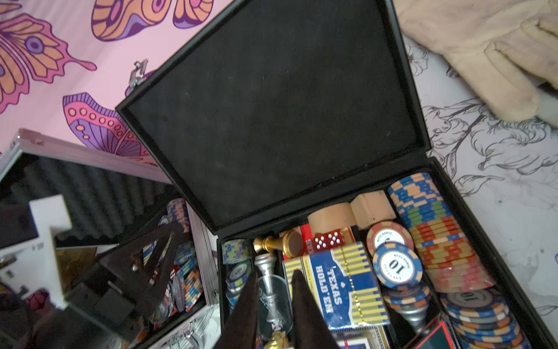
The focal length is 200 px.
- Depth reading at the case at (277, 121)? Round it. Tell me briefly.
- The case at (277, 121) sits 22 cm from the camera.
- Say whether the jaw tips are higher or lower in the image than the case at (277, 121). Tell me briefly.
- In the image, the jaw tips appear lower than the case at (277, 121).
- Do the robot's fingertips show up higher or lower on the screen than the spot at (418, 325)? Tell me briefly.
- In the shot, the robot's fingertips appear higher than the spot at (418, 325).
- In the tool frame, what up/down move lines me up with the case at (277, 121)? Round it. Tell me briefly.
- Move the gripper 4 cm up.
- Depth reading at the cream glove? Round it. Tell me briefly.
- The cream glove sits 22 cm from the camera.
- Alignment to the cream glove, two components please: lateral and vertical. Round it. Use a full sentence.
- The sideways and vertical offset from the gripper's axis to the cream glove is 24 cm to the right and 12 cm up.
